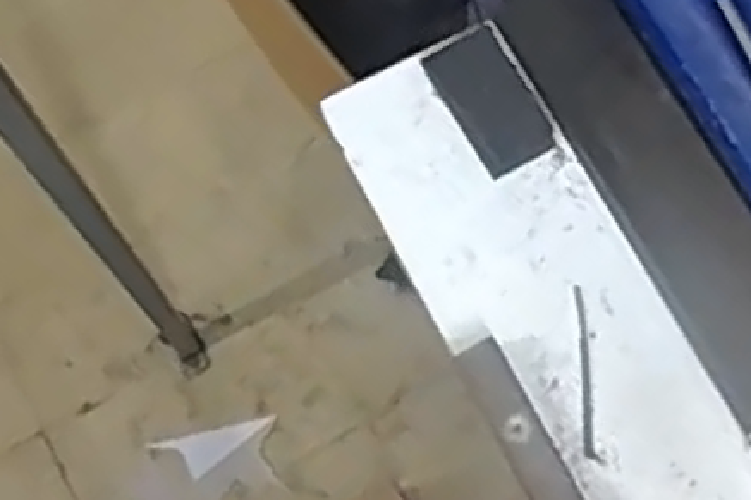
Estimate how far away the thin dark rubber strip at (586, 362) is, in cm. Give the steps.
Opposite edges: (576, 284), (593, 460)
Real span ≈ 9.8 cm
Span in the image = √((593 - 576)² + (460 - 284)²) = 177 px
Focal length ≈ 1210 px
Distance = focal length · real span / span in the image = 1210 · 9.8 / 177 = 67.0 cm
